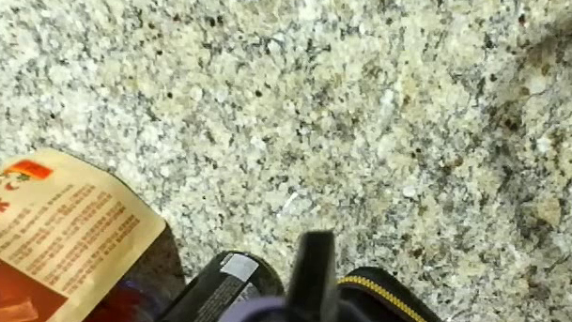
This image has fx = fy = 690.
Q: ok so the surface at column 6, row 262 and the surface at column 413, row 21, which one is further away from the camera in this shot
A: The surface at column 6, row 262.
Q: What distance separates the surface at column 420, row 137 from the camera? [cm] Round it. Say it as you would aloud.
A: Forty-eight centimetres.
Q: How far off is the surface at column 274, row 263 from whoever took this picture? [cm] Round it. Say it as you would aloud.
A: Fifty-eight centimetres.
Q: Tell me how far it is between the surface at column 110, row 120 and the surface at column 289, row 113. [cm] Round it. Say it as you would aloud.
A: Sixteen centimetres.
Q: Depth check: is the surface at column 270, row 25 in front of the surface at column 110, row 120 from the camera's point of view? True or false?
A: True.
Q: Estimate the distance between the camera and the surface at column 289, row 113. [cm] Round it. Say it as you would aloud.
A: Fifty-two centimetres.
